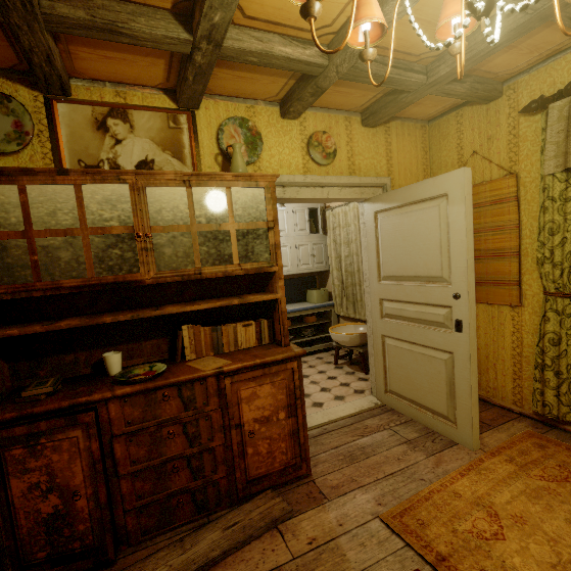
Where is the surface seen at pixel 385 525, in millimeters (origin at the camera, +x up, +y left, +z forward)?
(-1414, -591, 1883)

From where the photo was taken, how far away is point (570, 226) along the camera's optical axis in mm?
2384

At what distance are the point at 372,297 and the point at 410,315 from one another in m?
0.52

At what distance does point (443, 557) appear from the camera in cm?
164

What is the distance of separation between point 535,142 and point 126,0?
9.70ft

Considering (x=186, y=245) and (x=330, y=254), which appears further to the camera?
(x=330, y=254)

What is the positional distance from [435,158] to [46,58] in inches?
131

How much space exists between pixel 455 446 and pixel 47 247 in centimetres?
314

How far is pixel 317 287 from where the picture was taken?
6044mm

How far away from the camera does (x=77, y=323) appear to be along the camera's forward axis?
6.15 ft

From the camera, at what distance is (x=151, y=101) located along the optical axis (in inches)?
95.3

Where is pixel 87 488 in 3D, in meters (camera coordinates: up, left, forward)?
(-1.09, 1.06, 1.73)

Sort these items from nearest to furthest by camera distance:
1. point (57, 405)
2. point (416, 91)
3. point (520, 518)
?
point (57, 405)
point (520, 518)
point (416, 91)

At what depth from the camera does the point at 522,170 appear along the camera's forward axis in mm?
2730

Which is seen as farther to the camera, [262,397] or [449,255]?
[449,255]

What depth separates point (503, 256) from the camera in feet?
9.56

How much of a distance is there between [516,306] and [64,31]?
3.66 meters

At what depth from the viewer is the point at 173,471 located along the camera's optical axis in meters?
1.99

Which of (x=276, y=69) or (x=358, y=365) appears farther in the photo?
(x=358, y=365)

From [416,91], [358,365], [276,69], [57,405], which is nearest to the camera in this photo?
[57,405]

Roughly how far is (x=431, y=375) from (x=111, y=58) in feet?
10.6

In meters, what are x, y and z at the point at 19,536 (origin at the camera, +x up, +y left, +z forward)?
(-1.30, 1.37, 1.67)

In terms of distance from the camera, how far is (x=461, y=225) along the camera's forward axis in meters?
2.34
